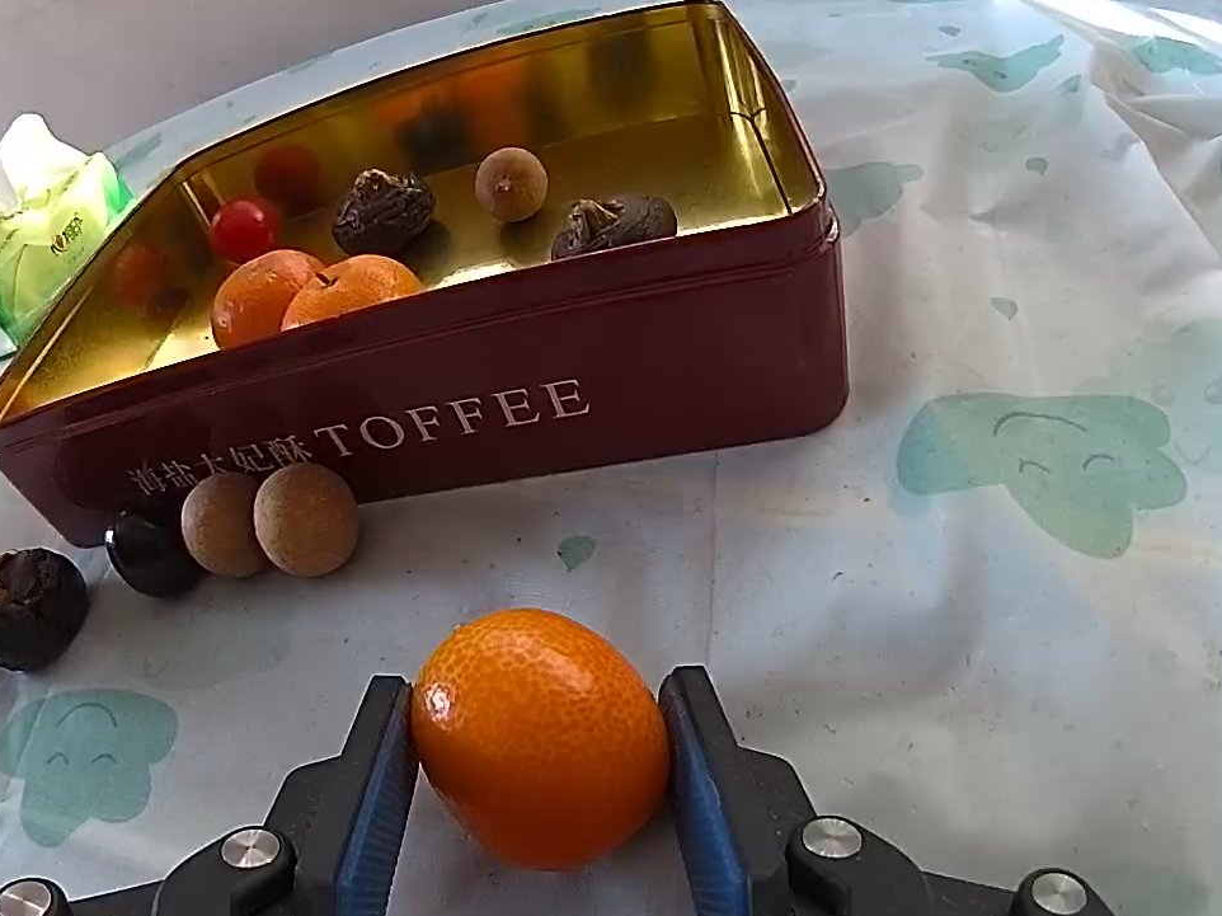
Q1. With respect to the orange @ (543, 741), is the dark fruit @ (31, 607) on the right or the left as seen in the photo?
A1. Left.

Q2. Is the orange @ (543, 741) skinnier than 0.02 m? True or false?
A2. False.

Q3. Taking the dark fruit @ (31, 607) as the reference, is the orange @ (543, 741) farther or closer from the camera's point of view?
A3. Closer.

